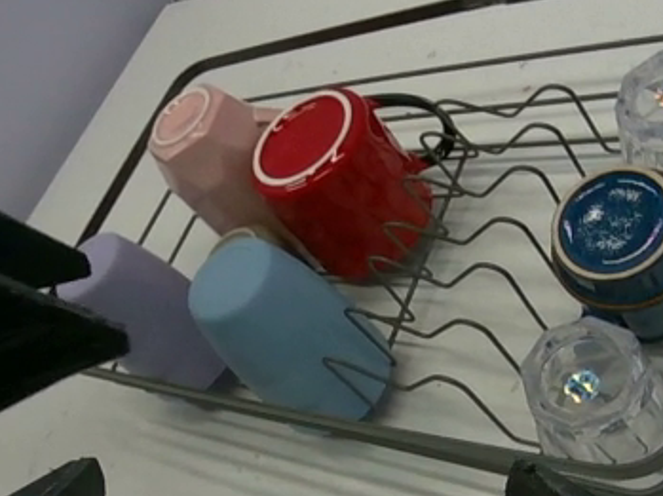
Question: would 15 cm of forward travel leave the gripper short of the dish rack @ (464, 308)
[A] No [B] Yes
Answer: [B]

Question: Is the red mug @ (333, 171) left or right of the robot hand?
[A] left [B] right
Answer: [B]

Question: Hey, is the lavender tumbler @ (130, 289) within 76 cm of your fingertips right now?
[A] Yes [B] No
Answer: [A]

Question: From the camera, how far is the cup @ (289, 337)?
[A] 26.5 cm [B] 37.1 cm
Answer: [B]

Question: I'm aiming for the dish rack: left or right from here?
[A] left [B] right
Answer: [B]

